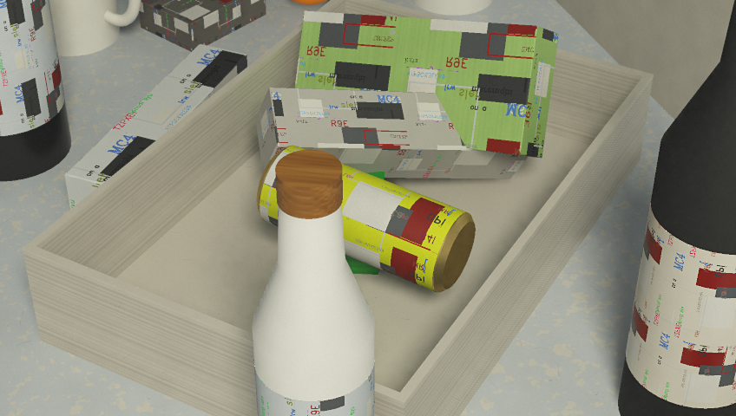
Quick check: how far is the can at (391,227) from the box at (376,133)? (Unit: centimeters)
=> 11.1 cm
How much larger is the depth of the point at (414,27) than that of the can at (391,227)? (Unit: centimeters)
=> 13.5 cm
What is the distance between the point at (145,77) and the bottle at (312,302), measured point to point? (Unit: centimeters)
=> 52.8 cm
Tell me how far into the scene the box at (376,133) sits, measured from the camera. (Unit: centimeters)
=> 89.6 cm
